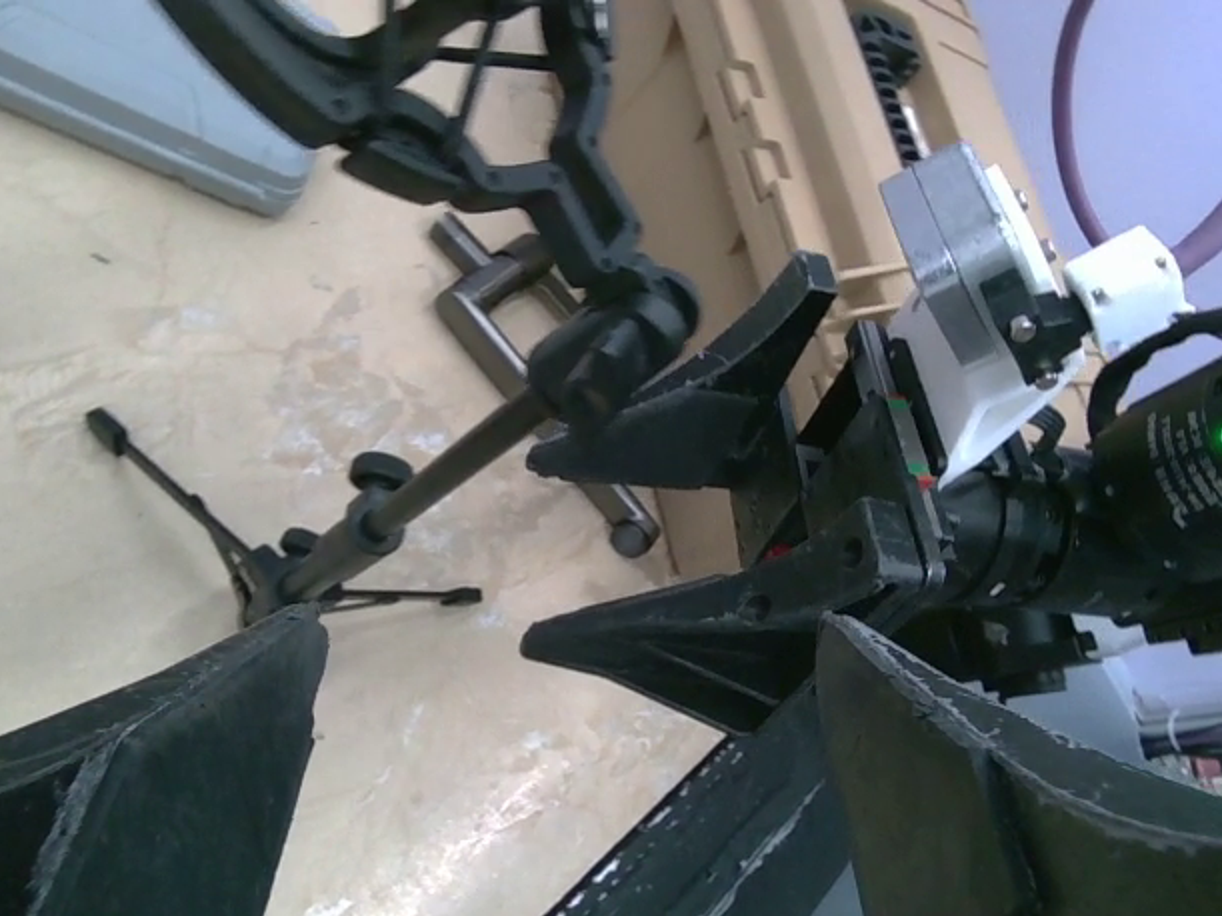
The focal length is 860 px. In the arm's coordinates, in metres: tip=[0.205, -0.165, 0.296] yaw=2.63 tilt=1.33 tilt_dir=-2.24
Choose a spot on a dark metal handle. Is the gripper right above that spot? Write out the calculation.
Dark metal handle: pixel (485, 321)
Going straight down, the gripper lands at: (221, 785)
Offset right in the image ≈ 0.087 m
Offset up in the image ≈ 0.258 m
Image right, in the arm's axes = (cos(yaw), sin(yaw)) = (cos(2.63), sin(2.63)) = (-0.872, 0.490)
Image up, in the arm's axes = (-sin(yaw), cos(yaw)) = (-0.490, -0.872)
Move = offset right * image right + offset up * image up = 0.087 * (-0.872, 0.490) + 0.258 * (-0.490, -0.872) = (-0.202, -0.182) m
New position = tip + move = (0.205, -0.165) + (-0.202, -0.182) = (0.003, -0.347) m
Distance to move = sqrt((-0.202)^2 + (-0.182)^2) = 0.272 m
Lined up (within 0.02 m)? 0.272 >= 0.02, so no
